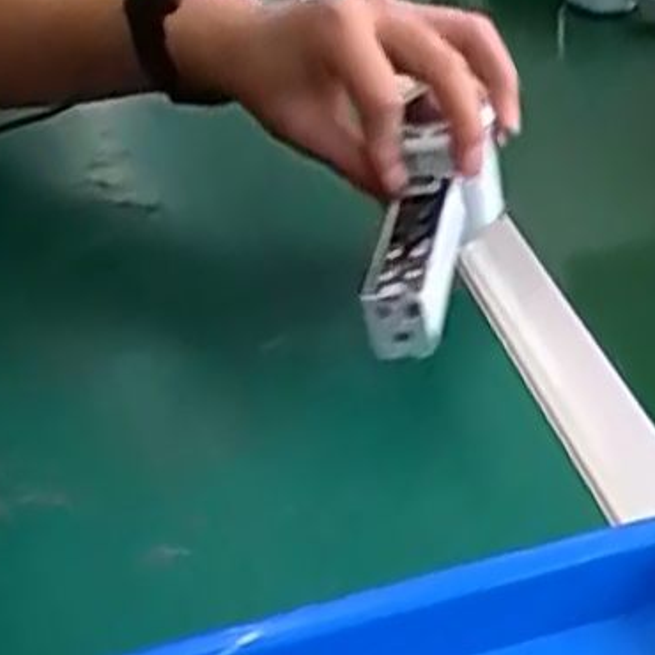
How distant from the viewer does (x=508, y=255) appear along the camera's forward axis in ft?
2.222

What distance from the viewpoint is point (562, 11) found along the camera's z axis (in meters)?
0.954

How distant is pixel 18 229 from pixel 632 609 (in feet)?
1.596

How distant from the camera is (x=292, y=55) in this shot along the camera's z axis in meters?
0.597

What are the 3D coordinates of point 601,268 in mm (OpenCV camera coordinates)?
(172, -36, 786)

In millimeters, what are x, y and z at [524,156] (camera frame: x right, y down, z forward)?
(161, -137, 1029)

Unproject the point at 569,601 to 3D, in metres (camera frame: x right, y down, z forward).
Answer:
(0.086, 0.097, 0.433)

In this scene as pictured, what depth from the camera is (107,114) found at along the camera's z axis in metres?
0.709

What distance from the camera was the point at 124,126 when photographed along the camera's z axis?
27.99 inches

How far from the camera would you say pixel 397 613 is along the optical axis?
1.375ft

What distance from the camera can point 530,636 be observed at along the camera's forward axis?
43.2cm

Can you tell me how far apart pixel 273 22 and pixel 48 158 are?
19.8 cm

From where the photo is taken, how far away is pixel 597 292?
0.798 metres

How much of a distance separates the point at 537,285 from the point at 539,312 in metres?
0.020

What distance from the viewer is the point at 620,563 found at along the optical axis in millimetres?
433
